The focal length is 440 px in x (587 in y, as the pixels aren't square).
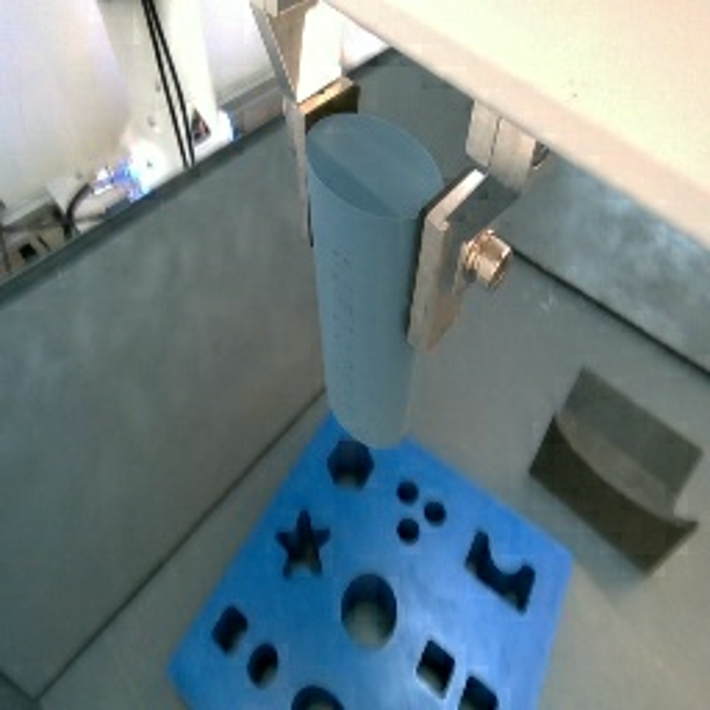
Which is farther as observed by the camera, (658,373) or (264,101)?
(264,101)

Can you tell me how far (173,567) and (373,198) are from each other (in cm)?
37.0

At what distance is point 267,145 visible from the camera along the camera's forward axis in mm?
463

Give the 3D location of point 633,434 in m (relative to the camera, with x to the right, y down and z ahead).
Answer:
(0.293, 0.058, 0.439)

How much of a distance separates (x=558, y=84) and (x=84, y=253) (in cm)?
40.2

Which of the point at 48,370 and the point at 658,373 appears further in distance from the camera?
the point at 658,373

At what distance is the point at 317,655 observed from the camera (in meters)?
0.314

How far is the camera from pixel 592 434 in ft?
1.496

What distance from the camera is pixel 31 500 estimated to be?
1.126 feet

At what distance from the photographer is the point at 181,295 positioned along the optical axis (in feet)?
1.350

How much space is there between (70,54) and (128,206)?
0.440 meters

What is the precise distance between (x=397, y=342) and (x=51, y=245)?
27.29 inches

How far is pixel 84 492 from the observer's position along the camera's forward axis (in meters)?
0.363

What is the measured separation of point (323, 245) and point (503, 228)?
1.792ft

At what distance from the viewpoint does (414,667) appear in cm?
31.0

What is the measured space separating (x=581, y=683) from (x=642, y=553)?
106mm

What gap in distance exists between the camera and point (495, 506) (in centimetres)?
37.1

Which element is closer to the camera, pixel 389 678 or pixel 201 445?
pixel 389 678

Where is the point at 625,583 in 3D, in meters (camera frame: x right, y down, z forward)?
(0.250, 0.152, 0.386)

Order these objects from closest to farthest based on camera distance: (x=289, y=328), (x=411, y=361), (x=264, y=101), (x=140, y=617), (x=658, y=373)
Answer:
(x=411, y=361) → (x=140, y=617) → (x=289, y=328) → (x=658, y=373) → (x=264, y=101)

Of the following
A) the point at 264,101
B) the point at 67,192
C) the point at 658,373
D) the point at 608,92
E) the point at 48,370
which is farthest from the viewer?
the point at 264,101

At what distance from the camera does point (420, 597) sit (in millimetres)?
334

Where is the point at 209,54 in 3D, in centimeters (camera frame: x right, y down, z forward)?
(-28.3, -47.0, 88.7)
